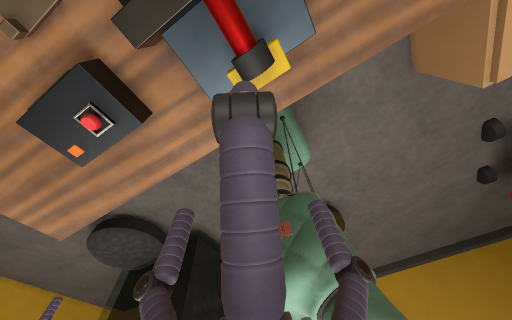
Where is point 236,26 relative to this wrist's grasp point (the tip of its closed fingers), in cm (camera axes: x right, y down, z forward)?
(-1.5, -14.8, 6.1)

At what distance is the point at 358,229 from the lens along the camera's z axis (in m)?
2.019

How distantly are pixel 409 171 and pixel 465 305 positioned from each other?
1.780m

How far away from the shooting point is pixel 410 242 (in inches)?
87.79

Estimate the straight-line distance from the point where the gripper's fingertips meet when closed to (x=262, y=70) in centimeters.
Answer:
13.7

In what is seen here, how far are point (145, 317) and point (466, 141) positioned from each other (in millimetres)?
2146

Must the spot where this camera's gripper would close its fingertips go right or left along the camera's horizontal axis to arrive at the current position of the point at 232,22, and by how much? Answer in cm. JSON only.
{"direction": "left", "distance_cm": 1.9}

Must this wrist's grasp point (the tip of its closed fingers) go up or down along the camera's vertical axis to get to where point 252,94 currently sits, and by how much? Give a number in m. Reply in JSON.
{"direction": "up", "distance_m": 0.030}

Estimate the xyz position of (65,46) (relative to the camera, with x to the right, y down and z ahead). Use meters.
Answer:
(-0.322, -0.192, 0.325)

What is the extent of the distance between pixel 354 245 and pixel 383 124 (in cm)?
151.6

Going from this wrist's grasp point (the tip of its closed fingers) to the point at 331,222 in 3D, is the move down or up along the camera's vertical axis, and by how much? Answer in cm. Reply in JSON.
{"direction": "down", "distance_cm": 2.8}

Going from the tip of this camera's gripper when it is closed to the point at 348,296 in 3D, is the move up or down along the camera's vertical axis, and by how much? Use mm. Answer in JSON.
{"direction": "down", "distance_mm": 51}

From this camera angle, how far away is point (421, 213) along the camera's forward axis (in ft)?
6.326

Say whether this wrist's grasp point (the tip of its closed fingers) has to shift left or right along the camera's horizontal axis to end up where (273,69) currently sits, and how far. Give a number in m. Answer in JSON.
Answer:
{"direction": "right", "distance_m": 0.025}

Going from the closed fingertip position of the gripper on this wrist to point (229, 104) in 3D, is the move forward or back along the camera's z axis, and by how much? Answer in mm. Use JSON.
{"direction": "back", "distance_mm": 84}

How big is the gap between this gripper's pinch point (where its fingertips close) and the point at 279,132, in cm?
98.5

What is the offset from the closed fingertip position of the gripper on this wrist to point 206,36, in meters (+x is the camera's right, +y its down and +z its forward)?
(-0.070, -0.198, 0.155)

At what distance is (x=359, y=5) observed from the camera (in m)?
0.317

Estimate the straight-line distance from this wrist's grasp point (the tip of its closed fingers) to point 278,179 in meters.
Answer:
0.717

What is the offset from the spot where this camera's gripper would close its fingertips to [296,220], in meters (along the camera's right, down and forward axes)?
(0.111, 0.146, 0.374)
